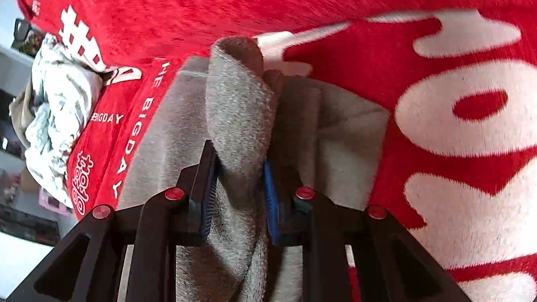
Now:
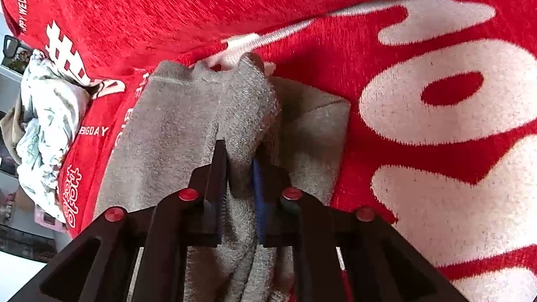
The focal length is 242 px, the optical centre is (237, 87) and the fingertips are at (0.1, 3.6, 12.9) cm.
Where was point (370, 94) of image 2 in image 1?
[406, 103]
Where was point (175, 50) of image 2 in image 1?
[204, 42]
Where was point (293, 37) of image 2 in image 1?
[330, 39]
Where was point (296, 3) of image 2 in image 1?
[341, 8]
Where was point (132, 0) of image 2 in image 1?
out of view
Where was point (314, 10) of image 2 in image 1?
[357, 16]
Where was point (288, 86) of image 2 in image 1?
[327, 91]
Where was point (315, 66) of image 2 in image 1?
[353, 71]
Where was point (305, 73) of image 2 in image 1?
[343, 77]
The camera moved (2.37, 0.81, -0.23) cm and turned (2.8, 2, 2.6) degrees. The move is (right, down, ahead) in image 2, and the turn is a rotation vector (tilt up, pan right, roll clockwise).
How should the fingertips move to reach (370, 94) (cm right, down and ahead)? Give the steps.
Same point in image 1: (406, 103)
Lens distortion: too large to triangulate
Depth: about 13.8 cm
Right of the camera: about 8.5 cm
Down from the camera: about 0.5 cm
From the fingertips = (right, down, depth) - fingertips = (8.5, 0.5, 13.8) - (0.1, 3.6, 12.9) = (8.4, -3.1, 0.9) cm
Is that point where the fingertips would close? no
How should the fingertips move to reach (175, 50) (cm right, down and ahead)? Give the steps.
Same point in image 1: (204, 42)
Lens distortion: small
With the camera's turn undone = (204, 42) rotated by (-2.8, -2, -2.6) degrees = (194, 56)
Parallax in x = 194 - 175 = 19 px
Pixels from centre = 194 - 237 = -43 px
Depth = (focal length * move right - pixels from centre * move ahead) / parallax = (242 * 2.37 - (-43) * (-0.23)) / 19 = (573.54 - 9.89) / 19 = 563.65 / 19 = 29.7 cm
Right of the camera: about -7.9 cm
Down from the camera: about -4.7 cm
From the fingertips = (right, down, depth) - fingertips = (-7.9, -4.7, 29.7) - (0.1, 3.6, 12.9) = (-8.0, -8.3, 16.8) cm
Is that point where the fingertips would close? no
